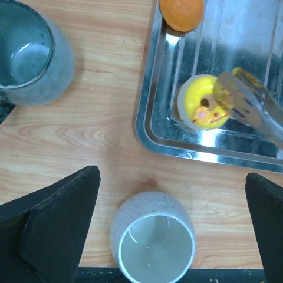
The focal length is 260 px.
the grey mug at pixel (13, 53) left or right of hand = Left
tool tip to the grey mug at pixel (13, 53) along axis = 18.4 cm
